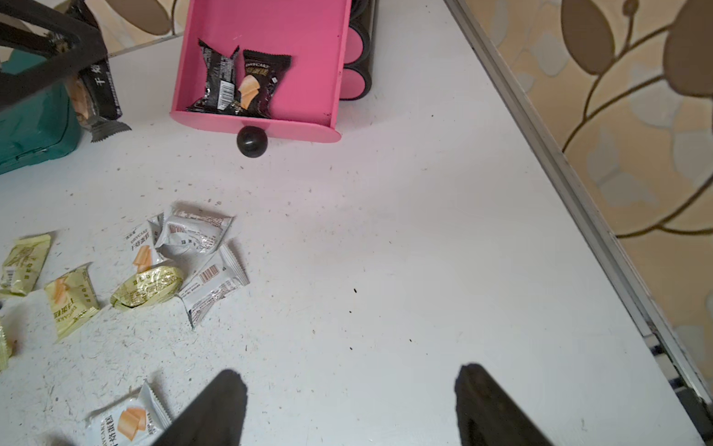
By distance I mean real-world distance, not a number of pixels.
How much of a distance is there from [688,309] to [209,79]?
1.817ft

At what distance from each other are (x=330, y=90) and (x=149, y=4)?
0.394 metres

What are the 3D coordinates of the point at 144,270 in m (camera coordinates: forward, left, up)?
(0.372, 0.263, -0.054)

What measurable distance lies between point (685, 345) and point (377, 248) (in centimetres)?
34.8

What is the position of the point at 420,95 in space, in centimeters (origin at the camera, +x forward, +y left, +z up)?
(46.2, -9.6, 18.0)

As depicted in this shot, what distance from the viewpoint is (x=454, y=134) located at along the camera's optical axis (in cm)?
43.5

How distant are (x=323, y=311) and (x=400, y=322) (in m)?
0.087

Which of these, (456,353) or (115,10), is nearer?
(456,353)

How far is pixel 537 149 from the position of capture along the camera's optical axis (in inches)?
16.78

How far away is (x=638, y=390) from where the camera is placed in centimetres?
32.0

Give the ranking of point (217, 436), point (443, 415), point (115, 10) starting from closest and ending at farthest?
point (217, 436)
point (443, 415)
point (115, 10)

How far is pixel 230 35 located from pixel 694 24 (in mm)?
423

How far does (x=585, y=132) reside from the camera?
39.0 cm

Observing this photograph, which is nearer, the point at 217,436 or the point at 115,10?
the point at 217,436

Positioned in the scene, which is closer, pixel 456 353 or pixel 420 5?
pixel 456 353

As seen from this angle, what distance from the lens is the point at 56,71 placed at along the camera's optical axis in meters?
0.172

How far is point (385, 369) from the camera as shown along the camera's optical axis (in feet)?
1.103

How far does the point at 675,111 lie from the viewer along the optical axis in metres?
0.292

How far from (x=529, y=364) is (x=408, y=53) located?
433 millimetres

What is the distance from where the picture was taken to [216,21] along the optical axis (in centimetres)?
32.7

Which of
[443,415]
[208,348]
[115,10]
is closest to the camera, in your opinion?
[443,415]

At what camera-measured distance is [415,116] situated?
1.474 ft

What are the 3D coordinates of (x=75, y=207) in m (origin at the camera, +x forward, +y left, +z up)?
(0.428, 0.409, 0.022)
